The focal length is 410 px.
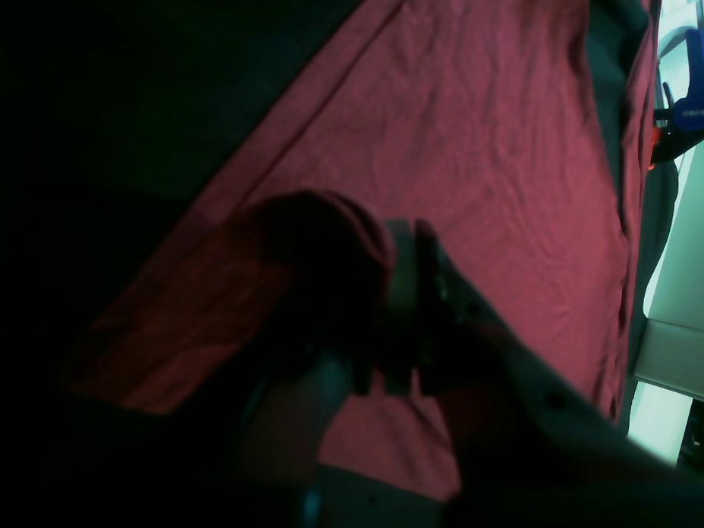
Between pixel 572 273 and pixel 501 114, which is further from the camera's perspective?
pixel 572 273

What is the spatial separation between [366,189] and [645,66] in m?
0.429

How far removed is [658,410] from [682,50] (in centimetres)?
68.1

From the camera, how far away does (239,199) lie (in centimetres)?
16.7

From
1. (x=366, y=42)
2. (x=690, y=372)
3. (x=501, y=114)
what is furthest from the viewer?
(x=690, y=372)

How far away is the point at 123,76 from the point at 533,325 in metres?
0.344

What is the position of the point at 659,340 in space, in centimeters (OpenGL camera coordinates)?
(52.8, -13.1, -65.9)

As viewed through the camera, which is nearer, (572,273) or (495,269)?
(495,269)

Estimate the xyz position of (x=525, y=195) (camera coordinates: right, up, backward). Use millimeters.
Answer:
(137, 54, -315)

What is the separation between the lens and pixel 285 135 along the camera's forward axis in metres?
0.177

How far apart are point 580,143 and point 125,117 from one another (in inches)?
14.43

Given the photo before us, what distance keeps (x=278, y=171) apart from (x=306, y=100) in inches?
1.33

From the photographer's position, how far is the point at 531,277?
345 millimetres

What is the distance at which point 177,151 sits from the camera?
0.498 ft

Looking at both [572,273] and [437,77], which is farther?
[572,273]

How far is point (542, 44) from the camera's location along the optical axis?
0.967ft

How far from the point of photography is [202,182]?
158mm

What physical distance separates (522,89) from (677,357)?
0.612 meters

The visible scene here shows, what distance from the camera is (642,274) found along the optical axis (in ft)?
1.873

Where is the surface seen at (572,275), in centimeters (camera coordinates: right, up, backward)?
(22.5, -1.2, -40.3)

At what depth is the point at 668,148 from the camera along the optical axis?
502 millimetres

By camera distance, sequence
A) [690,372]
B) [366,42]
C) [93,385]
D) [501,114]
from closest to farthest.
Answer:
[93,385] < [366,42] < [501,114] < [690,372]

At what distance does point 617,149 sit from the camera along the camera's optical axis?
42.8 centimetres
